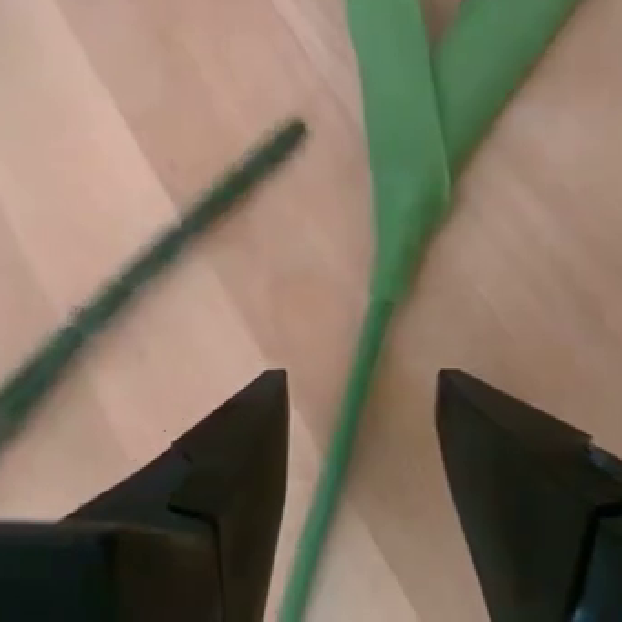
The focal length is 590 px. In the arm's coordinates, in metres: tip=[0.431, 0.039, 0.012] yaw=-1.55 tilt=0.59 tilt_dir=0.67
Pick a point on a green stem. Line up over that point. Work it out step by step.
Green stem: at (365, 360)
Going straight down, the gripper lands at: (393, 398)
Error right in the image ≈ -0.006 m
Error up in the image ≈ 0.008 m
Image right, in the arm's axes = (cos(yaw), sin(yaw)) = (cos(-1.55), sin(-1.55)) = (0.021, -1.000)
Image up, in the arm's axes = (-sin(yaw), cos(yaw)) = (1.000, 0.021)
Move = error right * image right + error up * image up = -0.006 * (0.021, -1.000) + 0.008 * (1.000, 0.021) = (0.008, 0.006) m
New position = tip + move = (0.431, 0.039) + (0.008, 0.006) = (0.439, 0.045) m
Length of the move = sqrt(0.008^2 + 0.006^2) = 0.010 m
Lined up before the move (within 0.02 m)? 0.010 < 0.02, so yes
